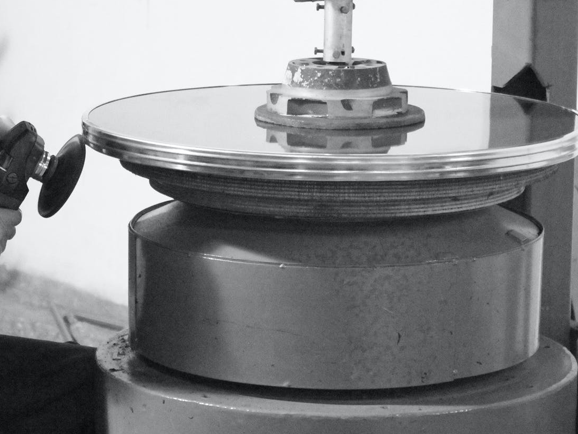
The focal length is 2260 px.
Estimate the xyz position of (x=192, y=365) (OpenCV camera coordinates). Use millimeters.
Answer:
(-111, 171, 2609)

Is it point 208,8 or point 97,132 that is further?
point 208,8

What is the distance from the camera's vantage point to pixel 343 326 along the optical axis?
2467 millimetres

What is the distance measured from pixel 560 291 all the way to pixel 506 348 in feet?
1.93

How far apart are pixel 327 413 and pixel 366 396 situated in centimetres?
10

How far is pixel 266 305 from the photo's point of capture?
2.49 m

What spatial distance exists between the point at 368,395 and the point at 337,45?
18.3 inches

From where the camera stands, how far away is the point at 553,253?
3203 millimetres

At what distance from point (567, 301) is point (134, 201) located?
3232 mm

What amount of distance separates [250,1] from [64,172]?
8.86 feet

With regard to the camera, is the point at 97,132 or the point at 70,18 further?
the point at 70,18

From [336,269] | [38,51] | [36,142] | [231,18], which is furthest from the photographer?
[38,51]

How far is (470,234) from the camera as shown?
8.66ft

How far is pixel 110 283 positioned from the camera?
22.0ft

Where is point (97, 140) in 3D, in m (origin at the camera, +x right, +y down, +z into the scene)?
(-0.23, -0.09, 2.69)

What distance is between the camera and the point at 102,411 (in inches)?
109

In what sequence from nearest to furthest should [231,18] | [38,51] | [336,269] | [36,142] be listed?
1. [336,269]
2. [36,142]
3. [231,18]
4. [38,51]

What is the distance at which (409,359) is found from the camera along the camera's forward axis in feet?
8.21

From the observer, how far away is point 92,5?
6.47 m

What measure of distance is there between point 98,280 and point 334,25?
415cm

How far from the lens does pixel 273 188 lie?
8.01ft

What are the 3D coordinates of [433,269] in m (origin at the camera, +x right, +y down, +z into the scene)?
(0.16, 0.06, 2.48)

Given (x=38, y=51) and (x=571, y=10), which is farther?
(x=38, y=51)
